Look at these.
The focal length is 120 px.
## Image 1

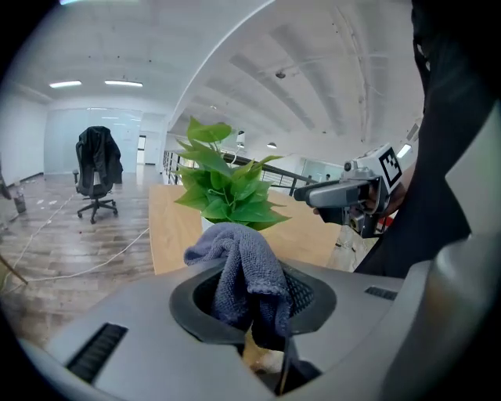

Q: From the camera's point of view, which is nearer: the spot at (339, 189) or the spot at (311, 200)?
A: the spot at (339, 189)
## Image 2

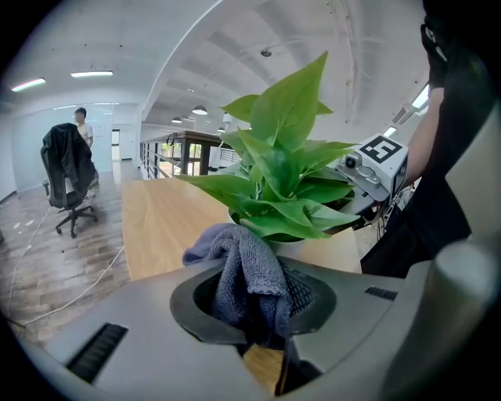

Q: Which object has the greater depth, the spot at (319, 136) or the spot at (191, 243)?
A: the spot at (319, 136)
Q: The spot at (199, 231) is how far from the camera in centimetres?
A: 25.1 centimetres
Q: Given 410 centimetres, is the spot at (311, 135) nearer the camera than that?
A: no
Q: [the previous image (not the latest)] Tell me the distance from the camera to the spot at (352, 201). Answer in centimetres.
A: 12.6 centimetres
